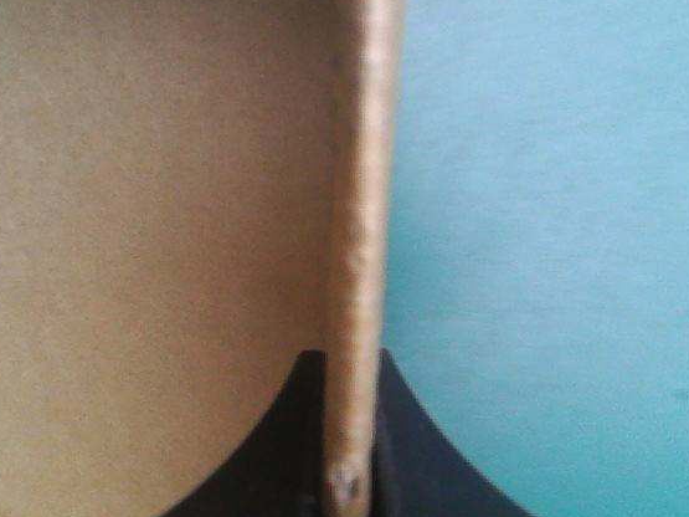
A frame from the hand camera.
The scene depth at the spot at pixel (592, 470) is 9.3 inches.
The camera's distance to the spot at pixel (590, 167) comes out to 8.4 inches.
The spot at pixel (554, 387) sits 9.0 inches from the camera.
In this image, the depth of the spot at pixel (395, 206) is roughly 8.4 inches.
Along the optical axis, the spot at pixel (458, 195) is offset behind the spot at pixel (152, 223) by 1.3 inches.
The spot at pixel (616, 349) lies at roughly 8.9 inches from the camera.
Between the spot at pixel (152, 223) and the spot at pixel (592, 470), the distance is 7.2 inches.
